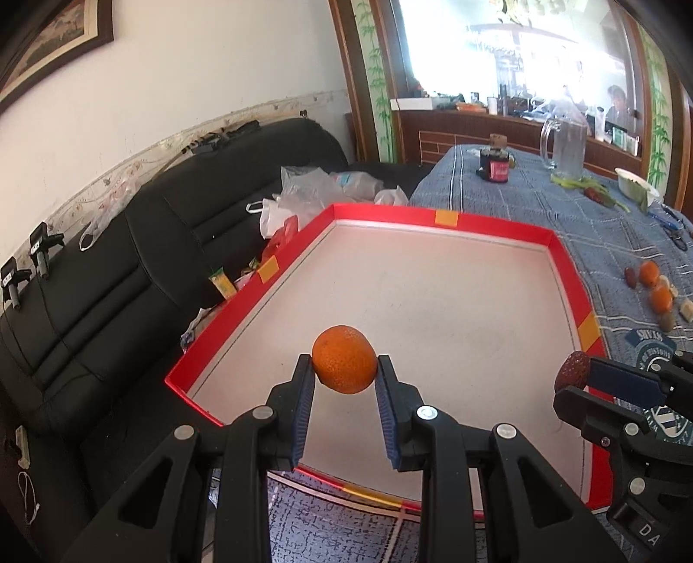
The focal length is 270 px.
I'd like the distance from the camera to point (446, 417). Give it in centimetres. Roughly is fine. 7 centimetres or so.
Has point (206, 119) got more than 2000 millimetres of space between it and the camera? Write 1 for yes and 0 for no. 0
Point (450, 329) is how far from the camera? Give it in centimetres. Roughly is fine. Maybe 17 centimetres.
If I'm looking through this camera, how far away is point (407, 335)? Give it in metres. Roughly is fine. Approximately 0.17 metres.
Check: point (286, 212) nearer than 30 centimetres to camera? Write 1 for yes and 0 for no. 0
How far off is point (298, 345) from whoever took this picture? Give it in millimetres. Its depth is about 177 millimetres.
